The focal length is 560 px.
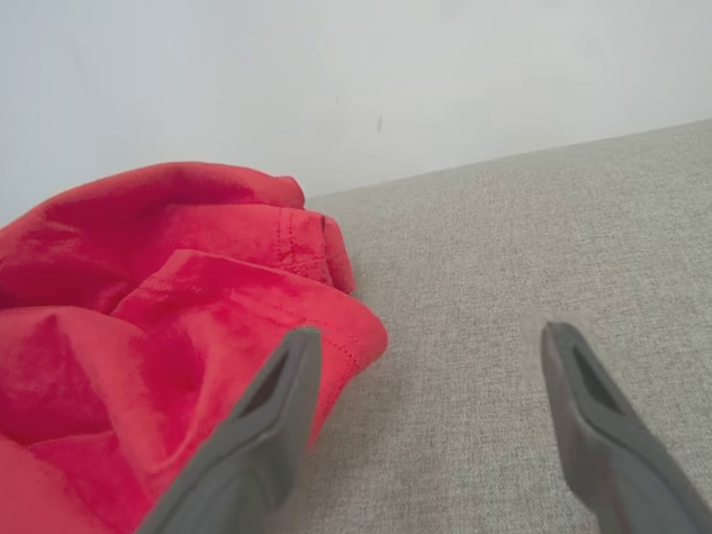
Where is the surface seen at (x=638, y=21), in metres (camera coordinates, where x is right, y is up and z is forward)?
(0.254, 0.223, 0.489)

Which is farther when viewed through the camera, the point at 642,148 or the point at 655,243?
the point at 642,148

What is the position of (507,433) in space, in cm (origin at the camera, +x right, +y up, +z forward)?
(5.1, -5.6, 17.7)

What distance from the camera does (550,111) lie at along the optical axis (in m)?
0.54

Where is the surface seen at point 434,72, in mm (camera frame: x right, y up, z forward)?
(77, 187, 551)

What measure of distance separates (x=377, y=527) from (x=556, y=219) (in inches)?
7.42

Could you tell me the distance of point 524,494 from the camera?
0.518 feet

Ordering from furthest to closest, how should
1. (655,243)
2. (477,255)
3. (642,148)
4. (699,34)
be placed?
(699,34), (642,148), (477,255), (655,243)

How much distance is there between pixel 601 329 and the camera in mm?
203

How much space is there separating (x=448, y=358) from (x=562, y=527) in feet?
0.28

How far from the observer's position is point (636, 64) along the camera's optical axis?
50.5 centimetres

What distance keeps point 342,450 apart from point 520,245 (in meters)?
0.14

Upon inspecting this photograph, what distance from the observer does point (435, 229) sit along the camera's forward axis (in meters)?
0.32

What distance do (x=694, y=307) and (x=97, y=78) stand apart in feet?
2.00

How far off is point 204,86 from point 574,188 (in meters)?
0.42

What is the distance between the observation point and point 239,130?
62.1 cm

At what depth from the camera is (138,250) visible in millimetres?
257

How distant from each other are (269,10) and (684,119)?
0.41 metres

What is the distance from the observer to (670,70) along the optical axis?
499 millimetres

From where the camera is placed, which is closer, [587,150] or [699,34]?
[587,150]

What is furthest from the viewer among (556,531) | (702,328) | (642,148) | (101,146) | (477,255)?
(101,146)

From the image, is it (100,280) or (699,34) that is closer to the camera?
(100,280)

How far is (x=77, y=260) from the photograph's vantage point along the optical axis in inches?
9.47
